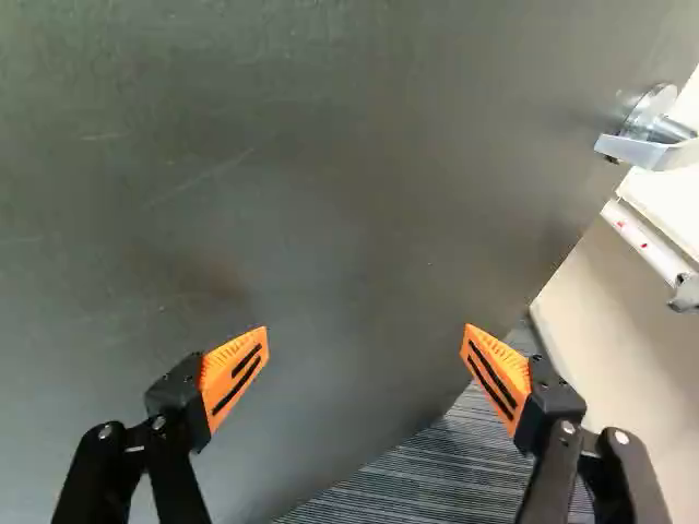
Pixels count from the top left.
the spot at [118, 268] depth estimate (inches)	5.5
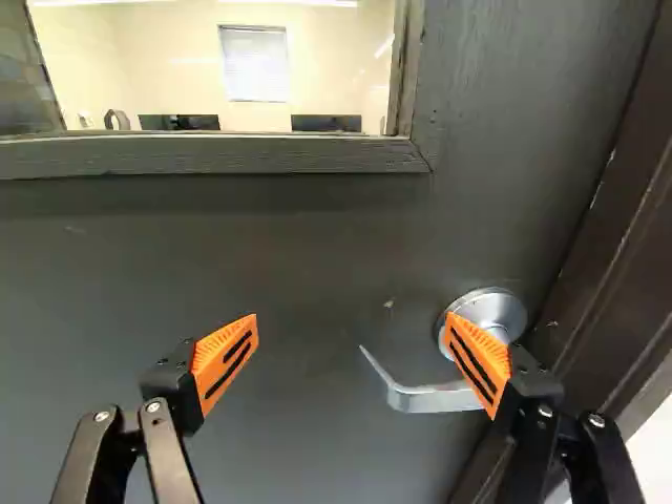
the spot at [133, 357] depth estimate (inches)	9.1
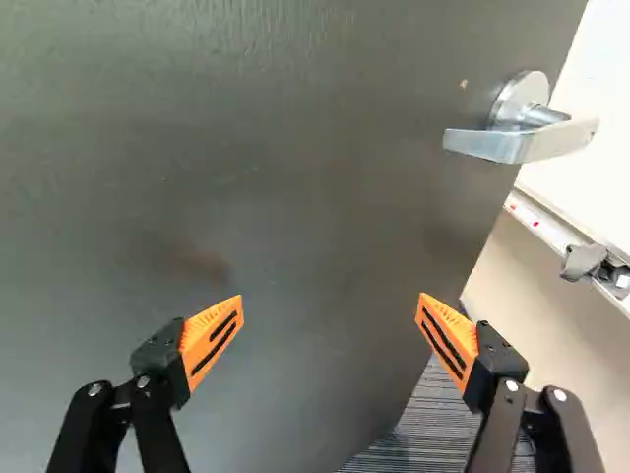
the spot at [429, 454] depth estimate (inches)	31.5
